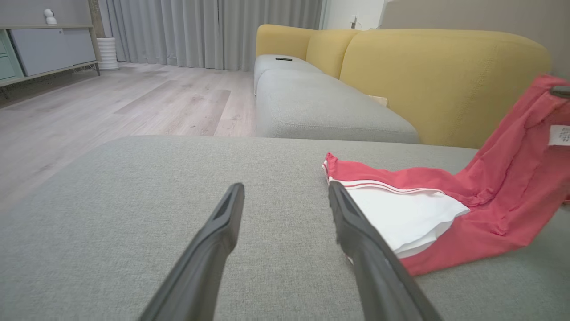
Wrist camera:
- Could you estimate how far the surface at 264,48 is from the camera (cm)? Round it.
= 267
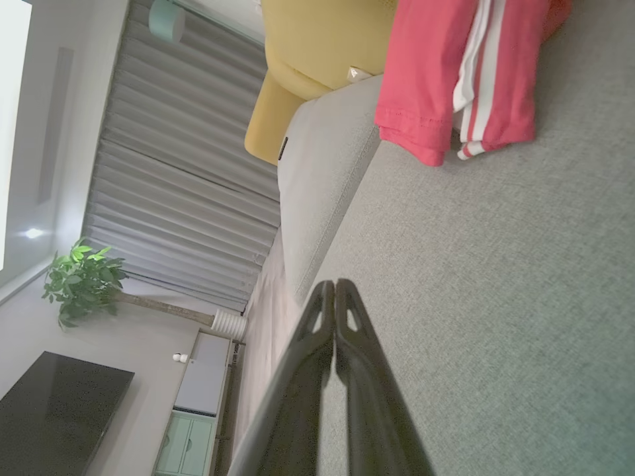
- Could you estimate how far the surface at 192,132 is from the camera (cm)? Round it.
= 366
